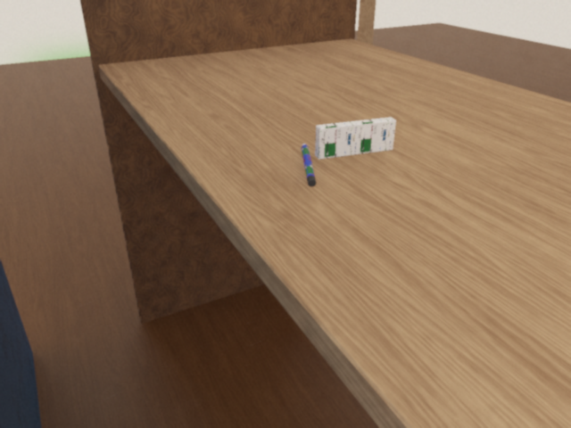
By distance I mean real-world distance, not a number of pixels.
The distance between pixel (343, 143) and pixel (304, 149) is 0.05 meters.
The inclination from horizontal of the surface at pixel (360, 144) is 90°.
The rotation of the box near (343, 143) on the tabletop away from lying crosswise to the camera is 18°.
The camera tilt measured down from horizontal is 30°.
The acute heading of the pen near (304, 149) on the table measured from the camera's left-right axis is 88°.
